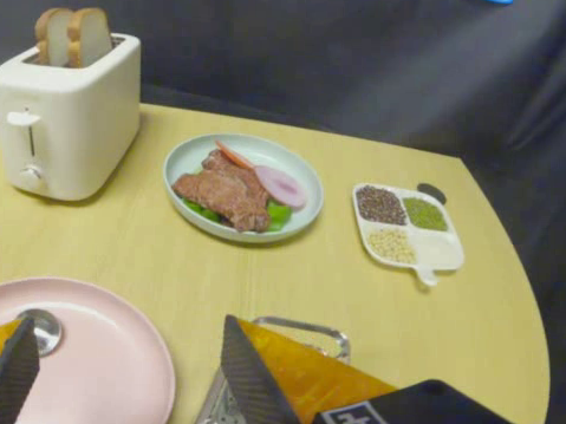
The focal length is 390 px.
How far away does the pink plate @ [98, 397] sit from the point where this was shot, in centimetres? 25.1 cm
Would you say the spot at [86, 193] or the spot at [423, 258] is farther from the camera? the spot at [423, 258]
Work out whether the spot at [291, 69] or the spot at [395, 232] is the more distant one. the spot at [291, 69]
